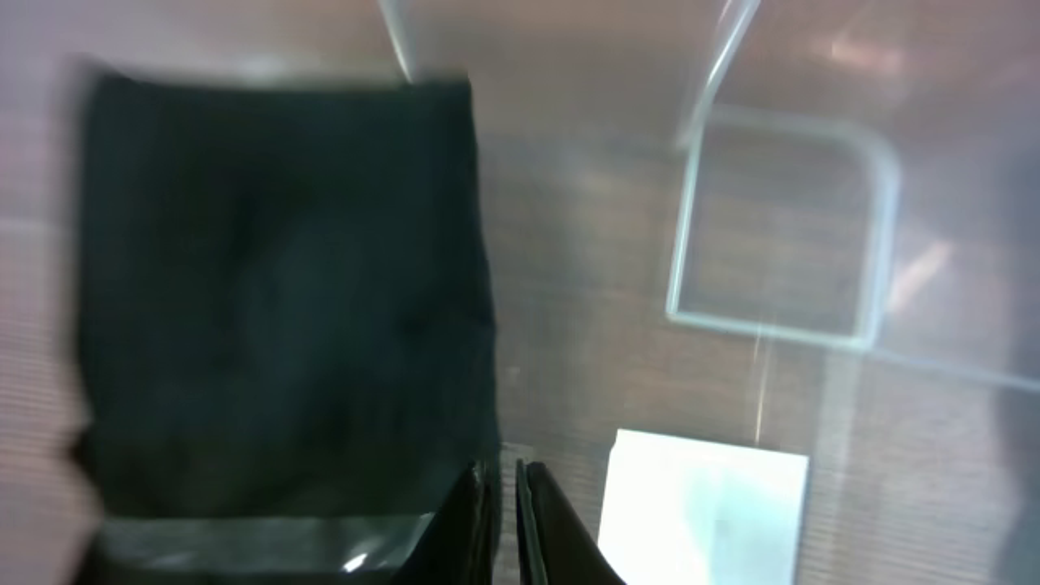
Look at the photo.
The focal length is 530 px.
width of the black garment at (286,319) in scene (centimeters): 11
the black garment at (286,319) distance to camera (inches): 6
